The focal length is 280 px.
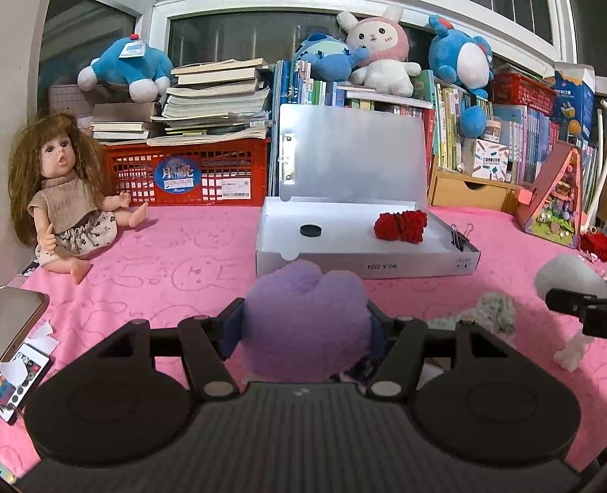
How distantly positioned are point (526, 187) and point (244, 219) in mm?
700

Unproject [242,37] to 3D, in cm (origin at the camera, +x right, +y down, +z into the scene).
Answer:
(-18.5, -61.3, 69.1)

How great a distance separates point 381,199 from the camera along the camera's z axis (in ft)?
1.831

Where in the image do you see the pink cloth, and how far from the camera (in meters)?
[171,258], 0.349 meters

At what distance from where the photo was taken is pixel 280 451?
0.042 m

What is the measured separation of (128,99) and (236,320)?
22.35 inches

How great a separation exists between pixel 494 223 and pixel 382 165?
31.1 cm

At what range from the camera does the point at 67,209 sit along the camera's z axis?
30.4cm

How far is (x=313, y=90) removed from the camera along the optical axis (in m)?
0.518

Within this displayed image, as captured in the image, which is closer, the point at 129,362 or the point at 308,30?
the point at 129,362

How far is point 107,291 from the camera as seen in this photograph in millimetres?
267

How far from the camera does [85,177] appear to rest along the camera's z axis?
334 mm

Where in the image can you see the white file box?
(364, 264)

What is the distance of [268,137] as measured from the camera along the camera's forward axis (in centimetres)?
51.6

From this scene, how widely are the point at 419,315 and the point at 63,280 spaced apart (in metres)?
0.431

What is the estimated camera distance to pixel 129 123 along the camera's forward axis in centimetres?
45.6

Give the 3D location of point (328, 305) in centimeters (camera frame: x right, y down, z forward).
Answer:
(1.1, 3.0, 12.7)

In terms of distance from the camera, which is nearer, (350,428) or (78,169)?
(350,428)

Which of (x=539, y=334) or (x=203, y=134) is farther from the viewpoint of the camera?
(x=203, y=134)

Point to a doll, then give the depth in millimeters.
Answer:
[65, 197], 301 millimeters

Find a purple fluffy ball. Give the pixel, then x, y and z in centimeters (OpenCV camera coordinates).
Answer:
(305, 319), at (0.1, 3.6, 12.2)
